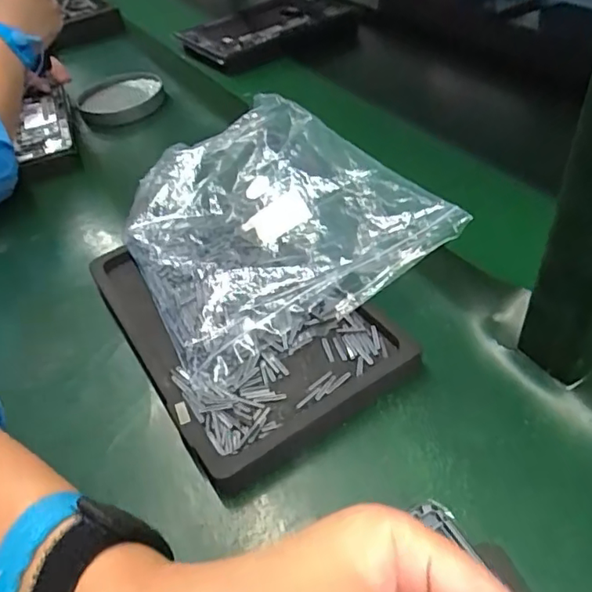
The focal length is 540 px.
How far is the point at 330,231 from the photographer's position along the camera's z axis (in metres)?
0.426

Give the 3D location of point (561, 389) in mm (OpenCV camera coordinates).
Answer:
(162, 57, 333)

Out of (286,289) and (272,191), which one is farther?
(272,191)

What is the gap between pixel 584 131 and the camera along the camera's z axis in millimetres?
255

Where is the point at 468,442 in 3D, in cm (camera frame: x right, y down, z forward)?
(10.3, 8.7, 32.5)

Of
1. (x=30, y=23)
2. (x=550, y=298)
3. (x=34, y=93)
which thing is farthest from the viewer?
(x=34, y=93)

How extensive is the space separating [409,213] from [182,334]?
19.2 centimetres

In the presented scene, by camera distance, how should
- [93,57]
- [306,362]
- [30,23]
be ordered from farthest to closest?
1. [93,57]
2. [30,23]
3. [306,362]

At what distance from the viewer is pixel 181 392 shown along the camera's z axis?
0.359 m

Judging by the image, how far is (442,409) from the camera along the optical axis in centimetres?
34.2

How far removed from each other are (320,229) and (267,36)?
52.5cm

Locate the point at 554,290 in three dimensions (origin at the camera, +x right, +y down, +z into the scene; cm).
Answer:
(14.8, -0.3, 31.1)

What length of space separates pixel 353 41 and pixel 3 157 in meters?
0.679

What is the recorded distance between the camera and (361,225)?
1.399 feet

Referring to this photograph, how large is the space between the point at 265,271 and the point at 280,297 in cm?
2.8

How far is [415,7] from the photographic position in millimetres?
916

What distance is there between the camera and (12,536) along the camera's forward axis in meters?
0.188

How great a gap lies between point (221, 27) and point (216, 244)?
1.960 ft

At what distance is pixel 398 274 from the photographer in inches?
15.26

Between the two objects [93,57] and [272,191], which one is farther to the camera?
[93,57]

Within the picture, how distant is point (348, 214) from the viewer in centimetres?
43.7

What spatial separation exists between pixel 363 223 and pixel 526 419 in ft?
0.609

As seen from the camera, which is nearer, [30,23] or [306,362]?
[306,362]
